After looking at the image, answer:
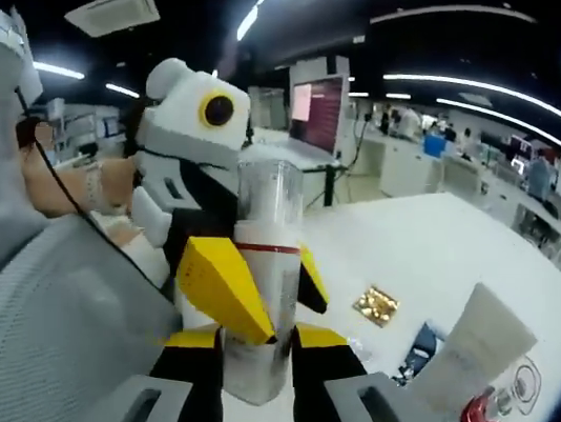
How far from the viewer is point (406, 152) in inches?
93.49

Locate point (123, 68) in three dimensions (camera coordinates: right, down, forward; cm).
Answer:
(-322.6, -318.6, 317.1)

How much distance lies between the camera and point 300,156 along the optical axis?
2.109ft

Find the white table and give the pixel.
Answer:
(452,248)

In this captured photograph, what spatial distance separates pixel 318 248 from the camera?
1.467 feet

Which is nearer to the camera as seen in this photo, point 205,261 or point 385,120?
point 205,261

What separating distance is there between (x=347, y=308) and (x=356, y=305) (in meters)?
0.017

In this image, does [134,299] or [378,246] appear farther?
[378,246]

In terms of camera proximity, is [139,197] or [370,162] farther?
[370,162]

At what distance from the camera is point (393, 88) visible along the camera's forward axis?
4030mm

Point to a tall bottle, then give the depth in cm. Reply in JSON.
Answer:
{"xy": [265, 275], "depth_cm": 8.7}

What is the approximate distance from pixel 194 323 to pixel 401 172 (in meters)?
2.847

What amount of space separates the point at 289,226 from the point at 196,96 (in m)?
0.103

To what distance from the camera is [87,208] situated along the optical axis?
19.0 cm

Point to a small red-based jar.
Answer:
(482, 417)

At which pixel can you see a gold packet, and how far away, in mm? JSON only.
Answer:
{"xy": [378, 306], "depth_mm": 299}

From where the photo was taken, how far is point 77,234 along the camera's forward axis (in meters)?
0.168

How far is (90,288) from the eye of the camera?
0.505 feet

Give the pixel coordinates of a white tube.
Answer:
[478, 354]

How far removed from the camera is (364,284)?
349 mm

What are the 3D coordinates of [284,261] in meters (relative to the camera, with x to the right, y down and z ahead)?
(0.002, 0.021, 0.090)

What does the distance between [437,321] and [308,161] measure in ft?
1.592
